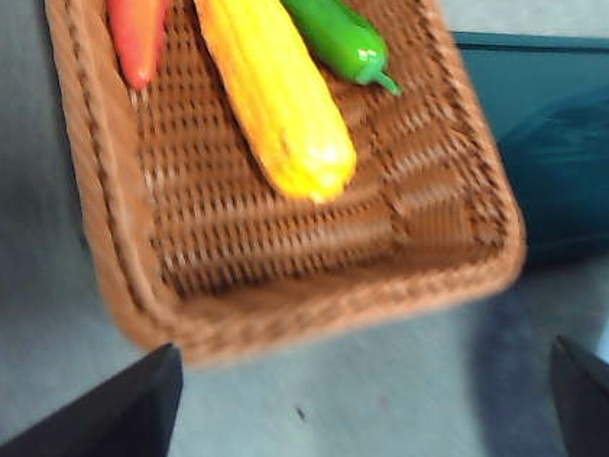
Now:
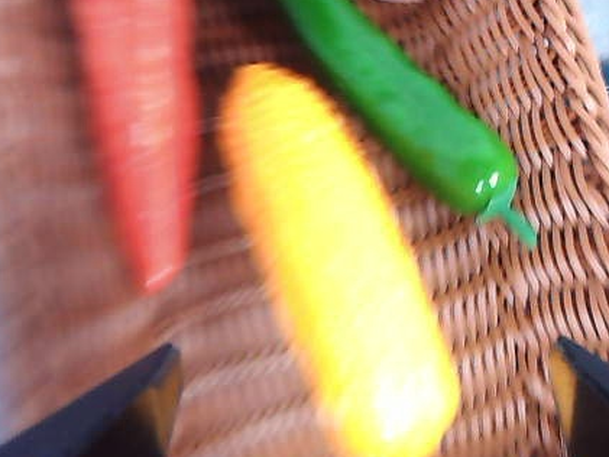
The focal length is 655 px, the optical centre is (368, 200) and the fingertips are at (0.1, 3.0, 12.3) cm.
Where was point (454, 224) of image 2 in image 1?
[343, 101]
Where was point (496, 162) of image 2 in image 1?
[374, 42]
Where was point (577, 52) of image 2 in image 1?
out of view
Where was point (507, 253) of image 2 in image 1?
[376, 119]
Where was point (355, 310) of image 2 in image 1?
[292, 88]
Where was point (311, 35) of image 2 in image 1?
out of view
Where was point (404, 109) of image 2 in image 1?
[314, 6]
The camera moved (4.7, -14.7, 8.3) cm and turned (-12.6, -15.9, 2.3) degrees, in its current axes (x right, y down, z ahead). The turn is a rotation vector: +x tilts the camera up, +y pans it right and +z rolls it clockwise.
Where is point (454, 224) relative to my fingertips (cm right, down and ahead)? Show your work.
Same point in image 1: (343, 101)
Lens distortion: small
With the camera's turn undone = (343, 101) rotated by (12.6, 15.9, -2.3) degrees = (525, -63)
Shift in y = -63 − 224 = -287 px
Pixels from centre = -63 − 200 = -263 px
Depth = (focal length × move down − pixels from centre × move ahead) / shift = (655 × (-14.7) − (-263) × 8.3) / (-287) = (-9628.5 − (-2182.9)) / (-287) = -7445.6 / (-287) = 25.9 cm
Right of the camera = (x − centre x) × depth / focal length = (454 − 368) × 25.9 / 655 = 3.4 cm
Down from the camera = (y − centre y) × depth / focal length = (224 − 200) × 25.9 / 655 = 0.9 cm
Offset = (right, down, depth) − fingertips = (3.4, 0.9, 25.9) − (0.1, 3.0, 12.3) = (3.3, -2.1, 13.6) cm
Would the fingertips close on that exact spot? no
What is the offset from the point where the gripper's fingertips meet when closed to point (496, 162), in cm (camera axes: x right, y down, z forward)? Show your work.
Same point in image 1: (374, 42)
Lens distortion: small
With the camera's turn undone = (374, 42) rotated by (12.6, 15.9, -2.3) degrees = (560, -138)
Shift in y = -138 − 162 = -300 px
Pixels from centre = -138 − 200 = -338 px
Depth = (focal length × move down − pixels from centre × move ahead) / shift = (655 × (-14.7) − (-338) × 8.3) / (-300) = (-9628.5 − (-2805.4)) / (-300) = -6823.1 / (-300) = 22.7 cm
Right of the camera = (x − centre x) × depth / focal length = (496 − 368) × 22.7 / 655 = 4.4 cm
Down from the camera = (y − centre y) × depth / focal length = (162 − 200) × 22.7 / 655 = -1.3 cm
Offset = (right, down, depth) − fingertips = (4.4, -1.3, 22.7) − (0.1, 3.0, 12.3) = (4.3, -4.3, 10.4) cm
Would the fingertips close on that exact spot? no
